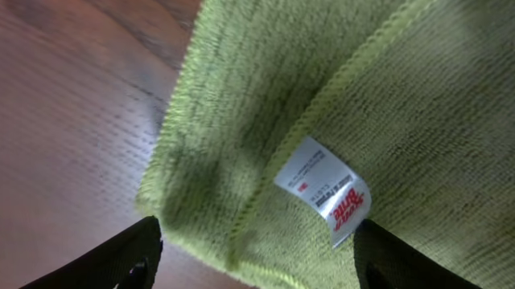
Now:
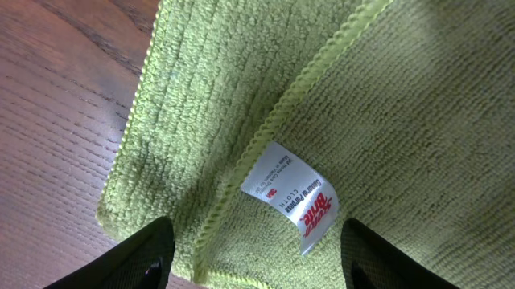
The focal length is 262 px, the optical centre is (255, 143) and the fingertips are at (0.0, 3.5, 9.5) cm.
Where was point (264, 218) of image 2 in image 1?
[294, 212]
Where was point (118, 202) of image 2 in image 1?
[156, 191]
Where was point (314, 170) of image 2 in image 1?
[346, 166]
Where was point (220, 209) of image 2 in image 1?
[254, 200]
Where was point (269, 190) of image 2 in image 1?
[301, 184]
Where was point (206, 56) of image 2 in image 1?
[244, 53]
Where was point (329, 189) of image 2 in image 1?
[361, 185]
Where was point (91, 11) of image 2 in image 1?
[136, 10]
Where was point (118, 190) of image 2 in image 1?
[156, 180]
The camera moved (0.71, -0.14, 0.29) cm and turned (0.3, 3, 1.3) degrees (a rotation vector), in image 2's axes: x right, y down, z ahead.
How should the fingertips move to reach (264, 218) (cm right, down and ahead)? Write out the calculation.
Match in image 1: (294, 212)
Lens distortion: small
Corrected for the turn = (294, 212) rotated by (-0.3, -3, -1.3) degrees = (282, 212)
Shift in x = 282 - 264 = 18 px
Pixels from centre = 282 - 255 = 27 px
Depth = (focal length * move right - pixels from centre * move ahead) / shift = (262 * 0.71 - 27 * 0.29) / 18 = (186.02 - 7.83) / 18 = 178.19 / 18 = 9.9 cm
Right of the camera = (x - centre x) * depth / focal length = (264 - 255) * 9.9 / 262 = 0.3 cm
Down from the camera = (y - centre y) * depth / focal length = (218 - 143) * 9.9 / 262 = 2.8 cm
From the fingertips = (right, down, depth) - fingertips = (0.3, 2.8, 9.9) - (0.0, 3.5, 9.5) = (0.3, -0.7, 0.4) cm
Between the fingers? maybe
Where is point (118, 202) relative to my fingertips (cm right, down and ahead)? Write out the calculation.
Match in image 1: (156, 191)
Lens distortion: small
Corrected for the turn = (156, 191) rotated by (-0.3, -3, -1.3) degrees = (141, 196)
Shift in x = 141 - 118 = 23 px
Pixels from centre = 141 - 255 = -114 px
Depth = (focal length * move right - pixels from centre * move ahead) / shift = (262 * 0.71 - (-114) * 0.29) / 23 = (186.02 - (-33.06)) / 23 = 219.08 / 23 = 9.5 cm
Right of the camera = (x - centre x) * depth / focal length = (118 - 255) * 9.5 / 262 = -5.0 cm
Down from the camera = (y - centre y) * depth / focal length = (202 - 143) * 9.5 / 262 = 2.1 cm
From the fingertips = (right, down, depth) - fingertips = (-5.0, 2.1, 9.5) - (0.0, 3.5, 9.5) = (-5.0, -1.4, 0.0) cm
Between the fingers? maybe
